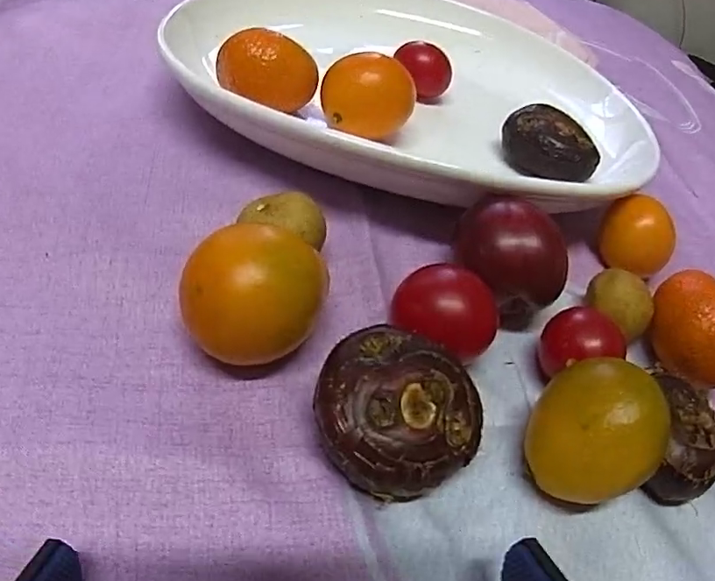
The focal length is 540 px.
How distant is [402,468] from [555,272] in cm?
8.2

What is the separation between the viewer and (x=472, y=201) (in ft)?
0.60

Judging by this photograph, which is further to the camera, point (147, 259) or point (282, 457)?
point (147, 259)

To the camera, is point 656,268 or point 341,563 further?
point 656,268

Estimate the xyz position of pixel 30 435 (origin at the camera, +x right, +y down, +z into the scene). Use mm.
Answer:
(-84, 35, 116)

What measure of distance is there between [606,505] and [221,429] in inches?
4.39

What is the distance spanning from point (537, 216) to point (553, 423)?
68mm

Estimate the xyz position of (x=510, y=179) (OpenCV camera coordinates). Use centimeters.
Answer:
(5.0, -3.7, 17.0)

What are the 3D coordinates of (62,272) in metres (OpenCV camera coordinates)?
(-0.093, -0.009, 0.155)

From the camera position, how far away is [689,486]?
0.427 ft

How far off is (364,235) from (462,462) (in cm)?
9.2

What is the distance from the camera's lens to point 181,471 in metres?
0.12

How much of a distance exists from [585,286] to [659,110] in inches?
10.97

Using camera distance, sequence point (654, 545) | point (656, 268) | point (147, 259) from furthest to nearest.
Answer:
point (656, 268) → point (147, 259) → point (654, 545)

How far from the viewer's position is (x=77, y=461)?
0.378ft

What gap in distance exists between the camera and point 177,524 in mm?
111

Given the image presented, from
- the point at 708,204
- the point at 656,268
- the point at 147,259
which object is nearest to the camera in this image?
the point at 147,259

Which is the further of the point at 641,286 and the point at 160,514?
the point at 641,286

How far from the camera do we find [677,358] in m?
0.17

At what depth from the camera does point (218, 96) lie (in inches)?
7.01

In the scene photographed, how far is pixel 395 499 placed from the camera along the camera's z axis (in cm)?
12.6

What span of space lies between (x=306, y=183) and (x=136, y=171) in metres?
0.07

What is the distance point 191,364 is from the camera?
14.2 centimetres
